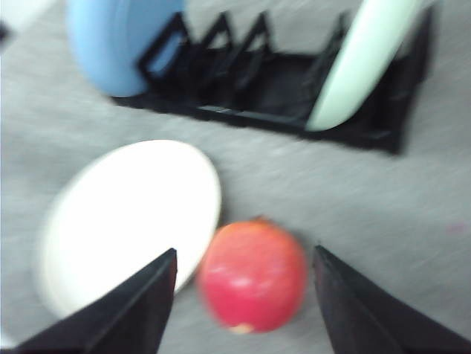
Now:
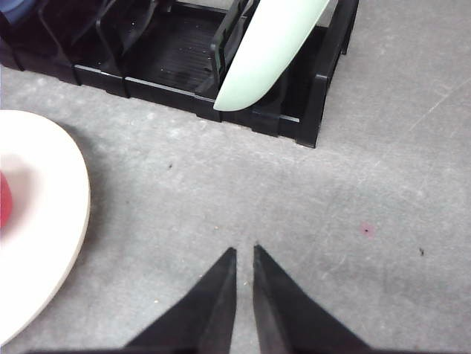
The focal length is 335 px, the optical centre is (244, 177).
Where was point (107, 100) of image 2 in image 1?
[227, 130]
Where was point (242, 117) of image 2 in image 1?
[336, 136]
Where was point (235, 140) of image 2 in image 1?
[331, 154]
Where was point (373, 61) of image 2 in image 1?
[458, 80]
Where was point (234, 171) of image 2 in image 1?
[330, 179]
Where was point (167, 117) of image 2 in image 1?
[273, 140]
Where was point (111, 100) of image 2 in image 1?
[230, 130]
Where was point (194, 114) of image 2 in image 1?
[295, 135]
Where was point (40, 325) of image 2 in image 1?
[184, 294]
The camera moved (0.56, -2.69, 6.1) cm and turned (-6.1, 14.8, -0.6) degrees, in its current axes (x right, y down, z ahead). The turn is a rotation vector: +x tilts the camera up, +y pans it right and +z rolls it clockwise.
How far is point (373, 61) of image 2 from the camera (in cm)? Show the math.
Match in image 1: (458, 80)
Lens distortion: small
Corrected for the turn = (458, 80) rotated by (6.1, -14.8, 0.6) degrees = (357, 56)
Disparity in x = 357 - 373 = -16 px
Pixels from centre = 357 - 244 = 113 px
Depth = (focal length · move right - pixels from centre · move ahead) / disparity = (335 · 0.56 - 113 · 6.1) / (-16) = (187.6 - 689.3) / (-16) = -501.7 / (-16) = 31.4 cm
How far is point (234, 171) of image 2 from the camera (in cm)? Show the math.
Match in image 1: (330, 179)
Lens distortion: small
Corrected for the turn = (330, 179) rotated by (6.1, -14.8, 0.6) degrees = (242, 144)
Disparity in y = 144 - 171 = -27 px
Pixels from centre = 144 - 177 = -33 px
Depth = (focal length · move down - pixels from centre · move ahead) / disparity = (335 · (-2.69) - (-33) · 6.1) / (-27) = (-901.15 - (-201.3)) / (-27) = -699.85 / (-27) = 25.9 cm
